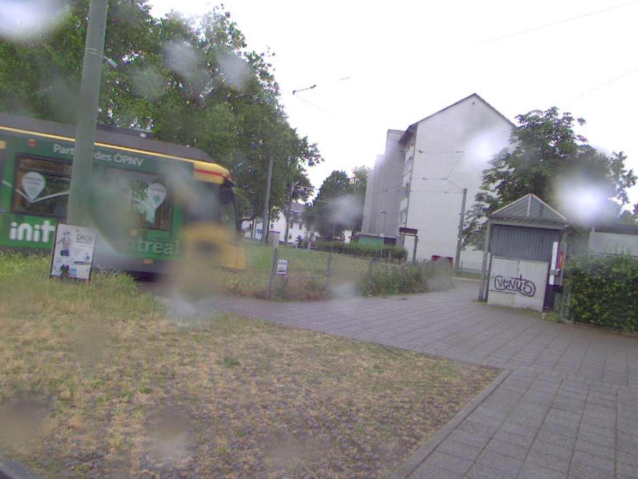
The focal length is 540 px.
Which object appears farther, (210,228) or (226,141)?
(226,141)

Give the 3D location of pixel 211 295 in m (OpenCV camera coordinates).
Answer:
(-2.41, 1.19, 11.85)

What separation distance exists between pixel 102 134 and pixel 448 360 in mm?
9181

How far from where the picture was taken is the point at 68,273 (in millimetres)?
8995

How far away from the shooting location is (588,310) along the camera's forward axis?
12.4 meters

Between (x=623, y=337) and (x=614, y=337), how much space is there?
0.43 metres

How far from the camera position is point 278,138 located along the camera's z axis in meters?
43.6

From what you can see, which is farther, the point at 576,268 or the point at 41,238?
the point at 576,268

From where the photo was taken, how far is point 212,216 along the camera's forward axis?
13.3m

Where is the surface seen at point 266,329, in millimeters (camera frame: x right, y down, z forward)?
(-817, 1323, 8190)

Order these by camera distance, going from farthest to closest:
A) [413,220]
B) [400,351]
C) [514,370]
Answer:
[413,220] → [400,351] → [514,370]

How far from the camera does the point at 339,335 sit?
845 cm

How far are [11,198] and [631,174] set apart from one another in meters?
70.9

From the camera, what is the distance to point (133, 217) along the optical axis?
40.6 feet

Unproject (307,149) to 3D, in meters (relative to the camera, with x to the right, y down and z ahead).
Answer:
(-1.03, -7.67, 47.98)

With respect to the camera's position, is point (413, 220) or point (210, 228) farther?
point (413, 220)

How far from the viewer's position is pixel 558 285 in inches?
521

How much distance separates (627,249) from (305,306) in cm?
802

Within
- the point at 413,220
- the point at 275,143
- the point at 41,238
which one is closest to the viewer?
the point at 41,238

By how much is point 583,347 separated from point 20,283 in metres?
9.28

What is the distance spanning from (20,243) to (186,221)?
3589 millimetres

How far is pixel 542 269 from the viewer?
1539cm

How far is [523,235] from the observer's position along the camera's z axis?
16.0 m
